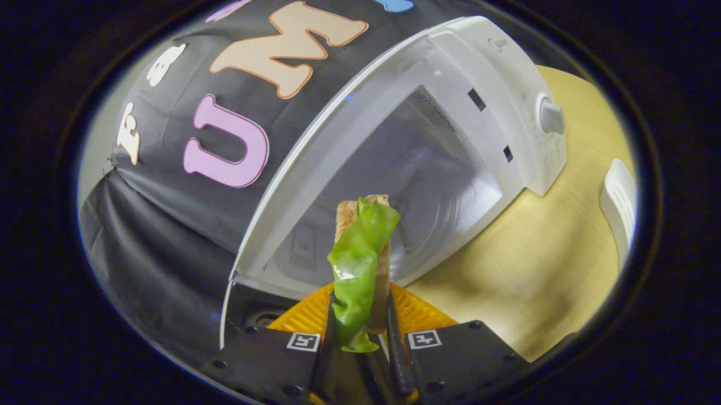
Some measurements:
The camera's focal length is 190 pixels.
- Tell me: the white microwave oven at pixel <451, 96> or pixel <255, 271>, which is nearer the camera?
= white microwave oven at pixel <451, 96>
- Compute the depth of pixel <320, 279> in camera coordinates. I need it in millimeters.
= 245
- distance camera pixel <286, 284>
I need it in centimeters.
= 20.1
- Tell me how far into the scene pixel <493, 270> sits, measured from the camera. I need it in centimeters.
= 18.0
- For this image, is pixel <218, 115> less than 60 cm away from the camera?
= yes
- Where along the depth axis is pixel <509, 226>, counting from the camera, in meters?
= 0.192
